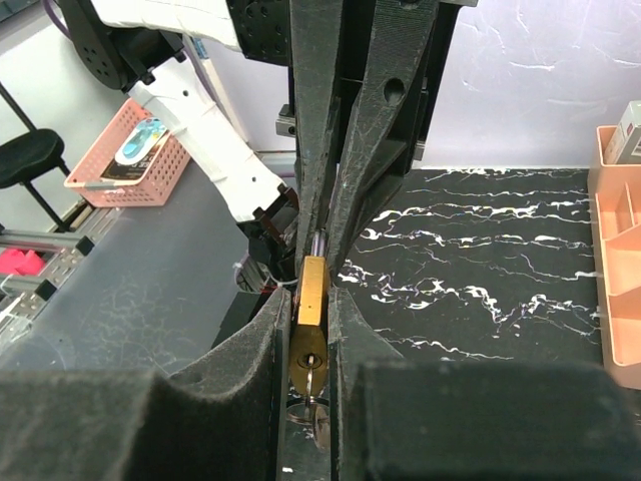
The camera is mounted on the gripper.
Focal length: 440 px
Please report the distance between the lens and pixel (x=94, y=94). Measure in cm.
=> 241.4 cm.
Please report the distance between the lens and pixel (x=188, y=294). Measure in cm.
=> 68.9 cm.
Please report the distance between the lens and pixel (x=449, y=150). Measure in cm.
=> 73.5 cm.
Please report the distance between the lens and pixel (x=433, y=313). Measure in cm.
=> 54.0 cm.
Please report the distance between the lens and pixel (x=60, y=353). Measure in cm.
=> 68.1 cm.
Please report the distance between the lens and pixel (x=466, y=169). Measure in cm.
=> 70.7 cm.
